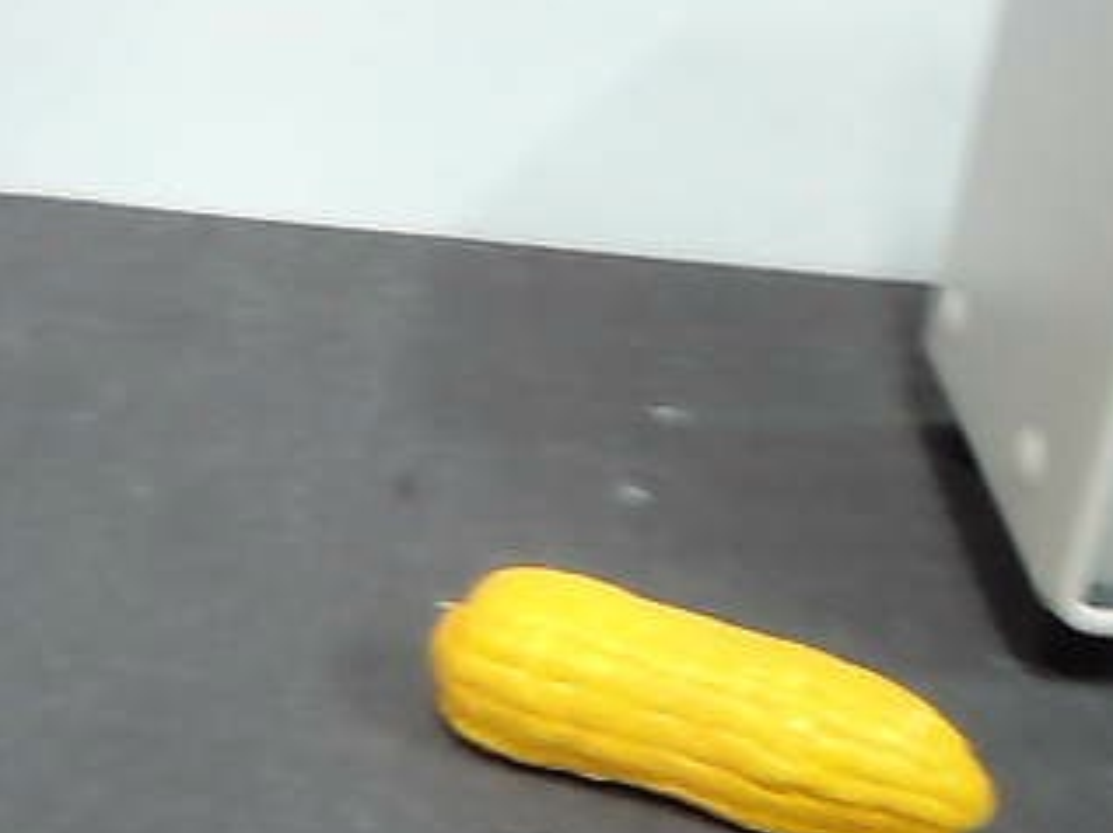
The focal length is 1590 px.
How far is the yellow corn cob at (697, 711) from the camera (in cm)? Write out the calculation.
Actual span ≈ 13.5 cm
Edge pixels: (437, 634), (990, 798)
Apparent span = √((990 − 437)² + (798 − 634)²) = 577 px
Distance = focal length × actual span ÷ apparent span = 1590 × 13.5 ÷ 577 = 37.2 cm
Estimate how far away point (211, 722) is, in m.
0.399
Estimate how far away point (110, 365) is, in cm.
59.0
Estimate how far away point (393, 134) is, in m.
0.743
